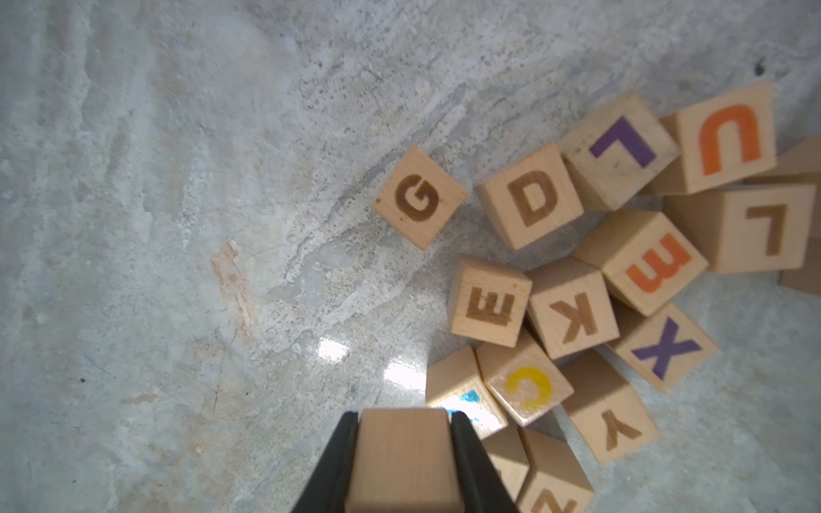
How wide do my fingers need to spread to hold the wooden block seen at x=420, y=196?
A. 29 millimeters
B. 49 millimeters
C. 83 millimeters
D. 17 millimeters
A
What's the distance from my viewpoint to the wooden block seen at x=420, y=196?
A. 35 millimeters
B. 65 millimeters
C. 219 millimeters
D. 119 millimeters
D
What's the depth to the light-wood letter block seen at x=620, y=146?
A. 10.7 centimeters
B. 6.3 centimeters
A
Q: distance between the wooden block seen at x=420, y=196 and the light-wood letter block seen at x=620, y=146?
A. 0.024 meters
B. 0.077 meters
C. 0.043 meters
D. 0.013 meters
B
